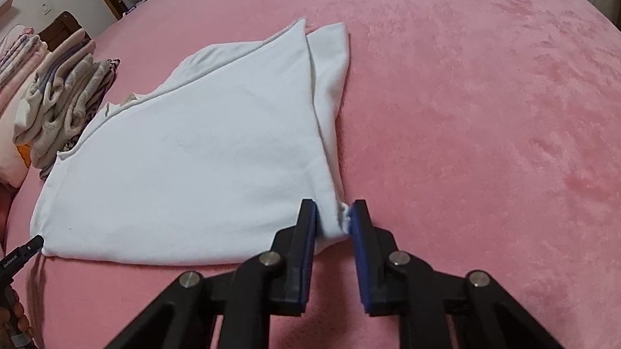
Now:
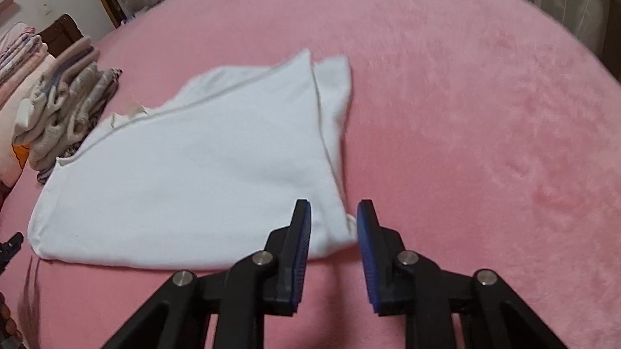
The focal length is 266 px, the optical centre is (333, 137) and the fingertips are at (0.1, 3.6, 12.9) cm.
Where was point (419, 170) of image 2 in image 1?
[430, 149]
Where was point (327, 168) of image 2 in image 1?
[320, 146]
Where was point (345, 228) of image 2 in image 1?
[335, 217]
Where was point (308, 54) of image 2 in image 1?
[303, 23]
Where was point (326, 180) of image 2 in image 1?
[318, 159]
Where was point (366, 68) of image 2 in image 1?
[366, 35]
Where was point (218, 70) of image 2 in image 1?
[209, 48]
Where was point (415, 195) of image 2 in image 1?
[426, 180]
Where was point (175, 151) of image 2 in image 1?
[162, 136]
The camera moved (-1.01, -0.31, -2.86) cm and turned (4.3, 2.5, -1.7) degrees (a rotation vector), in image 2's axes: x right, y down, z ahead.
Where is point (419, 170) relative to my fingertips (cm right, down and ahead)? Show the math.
Same point in image 1: (430, 149)
Lens distortion: small
Corrected for the turn = (430, 149) rotated by (-4.3, -2.5, 1.7) degrees = (417, 171)
Disparity in x = 417 - 419 = -2 px, too small to triangulate
Depth ≈ 16.5 cm
Right of the camera ≈ 5.6 cm
Down from the camera ≈ 2.1 cm
From the fingertips = (right, down, depth) - fingertips = (5.6, 2.1, 16.5) - (0.1, 3.6, 12.9) = (5.5, -1.5, 3.6) cm
Between the fingers? no
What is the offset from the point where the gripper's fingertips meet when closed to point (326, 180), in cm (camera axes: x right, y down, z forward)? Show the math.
Same point in image 1: (318, 159)
Lens distortion: small
Corrected for the turn = (318, 159) rotated by (-4.3, -2.5, 1.7) degrees = (305, 179)
Disparity in x = 305 - 326 = -21 px
Pixels from centre = 305 - 333 = -28 px
Depth = (focal length · move right - pixels from centre · move ahead) / disparity = (266 · (-1.01) - (-28) · (-2.86)) / (-21) = (-268.66 - 80.08) / (-21) = -348.74 / (-21) = 16.6 cm
Right of the camera = (x - centre x) · depth / focal length = (326 - 333) · 16.6 / 266 = -0.4 cm
Down from the camera = (y - centre y) · depth / focal length = (180 - 137) · 16.6 / 266 = 2.7 cm
From the fingertips = (right, down, depth) - fingertips = (-0.4, 2.7, 16.6) - (0.1, 3.6, 12.9) = (-0.5, -0.9, 3.7) cm
Between the fingers? no
